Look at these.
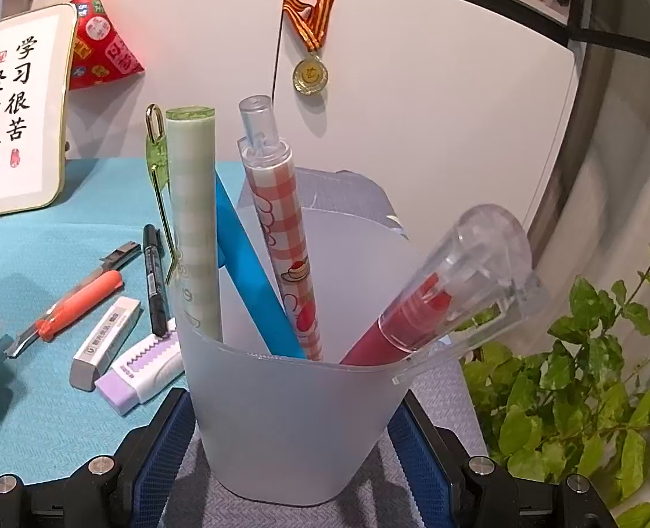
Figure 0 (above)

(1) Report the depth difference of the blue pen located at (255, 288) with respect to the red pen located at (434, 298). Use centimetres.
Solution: 4.1 cm
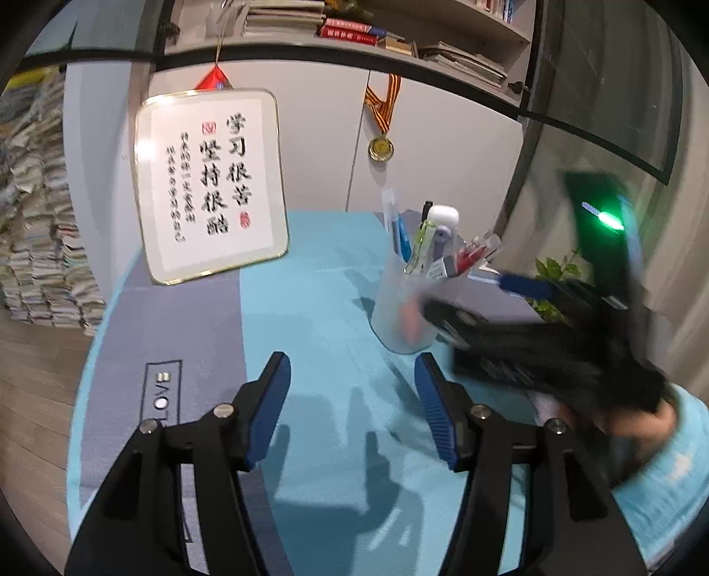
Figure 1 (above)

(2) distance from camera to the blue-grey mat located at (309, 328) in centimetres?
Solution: 26.9 cm
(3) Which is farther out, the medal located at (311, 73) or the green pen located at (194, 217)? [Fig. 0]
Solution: the medal
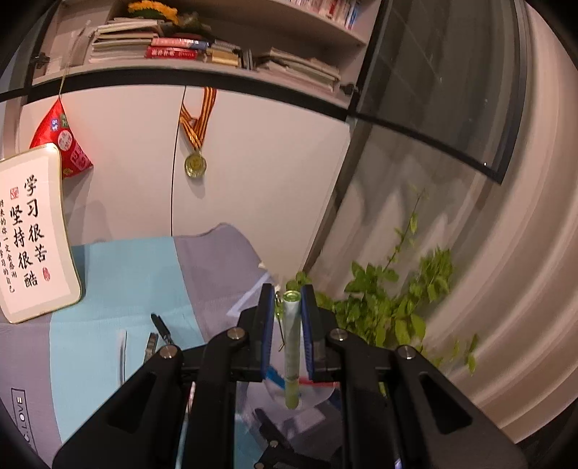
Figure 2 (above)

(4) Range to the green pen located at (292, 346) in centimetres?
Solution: 11.6 cm
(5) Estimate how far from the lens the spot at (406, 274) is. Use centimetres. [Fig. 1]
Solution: 21.5 cm
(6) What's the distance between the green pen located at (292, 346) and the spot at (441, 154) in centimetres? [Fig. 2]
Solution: 63.0 cm
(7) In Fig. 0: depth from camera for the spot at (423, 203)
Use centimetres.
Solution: 63.9 cm
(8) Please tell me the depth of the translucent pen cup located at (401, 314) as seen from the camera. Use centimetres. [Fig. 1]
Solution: 23.7 cm
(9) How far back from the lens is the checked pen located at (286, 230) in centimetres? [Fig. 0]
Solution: 7.5 cm
